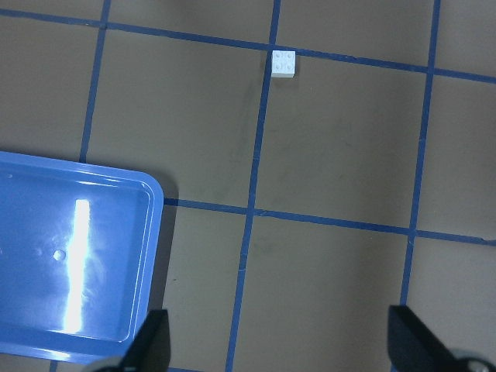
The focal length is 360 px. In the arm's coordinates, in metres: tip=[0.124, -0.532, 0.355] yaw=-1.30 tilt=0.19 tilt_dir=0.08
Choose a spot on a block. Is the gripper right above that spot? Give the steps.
Block: at (283, 58)
Where the gripper would land: (250, 246)
Gap right in the picture: about 0.052 m
Gap up in the picture: about 0.261 m
Picture right, in the arm's axes = (cos(yaw), sin(yaw)) = (cos(-1.30), sin(-1.30)) = (0.267, -0.964)
Picture up, in the arm's axes = (-sin(yaw), cos(yaw)) = (0.964, 0.267)
Move = gap right * picture right + gap up * picture up = 0.052 * (0.267, -0.964) + 0.261 * (0.964, 0.267) = (0.265, 0.020) m
Goal = tip + move = (0.124, -0.532) + (0.265, 0.020) = (0.389, -0.512) m
Length of the move = sqrt(0.265^2 + 0.020^2) = 0.266 m
Lined up (within 0.02 m)? 0.266 >= 0.02, so no
